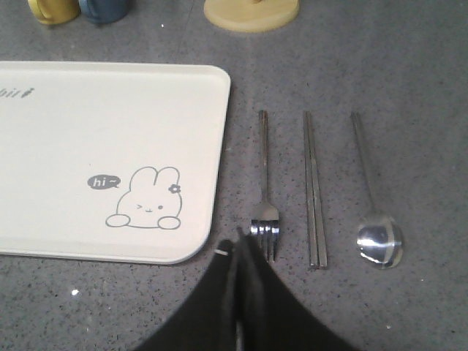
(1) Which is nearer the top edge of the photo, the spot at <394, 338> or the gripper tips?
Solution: The gripper tips
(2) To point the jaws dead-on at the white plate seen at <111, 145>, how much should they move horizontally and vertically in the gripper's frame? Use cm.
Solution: Left: 13.4 centimeters and down: 4.4 centimeters
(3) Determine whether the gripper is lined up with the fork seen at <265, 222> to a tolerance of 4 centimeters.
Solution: No
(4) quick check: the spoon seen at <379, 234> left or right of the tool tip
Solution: Right
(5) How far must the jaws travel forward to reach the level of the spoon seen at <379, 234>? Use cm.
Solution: Roughly 17.3 centimeters
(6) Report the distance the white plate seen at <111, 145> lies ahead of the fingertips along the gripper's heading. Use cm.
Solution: Roughly 27.2 centimeters
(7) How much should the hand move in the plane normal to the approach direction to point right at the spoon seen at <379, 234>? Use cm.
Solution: Right: 12.2 centimeters and down: 9.2 centimeters
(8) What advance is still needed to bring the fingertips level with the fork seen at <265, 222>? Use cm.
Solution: Roughly 18.4 centimeters
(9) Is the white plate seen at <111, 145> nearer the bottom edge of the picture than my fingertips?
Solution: No
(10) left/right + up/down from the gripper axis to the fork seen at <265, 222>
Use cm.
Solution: Right: 2.6 centimeters and down: 8.8 centimeters
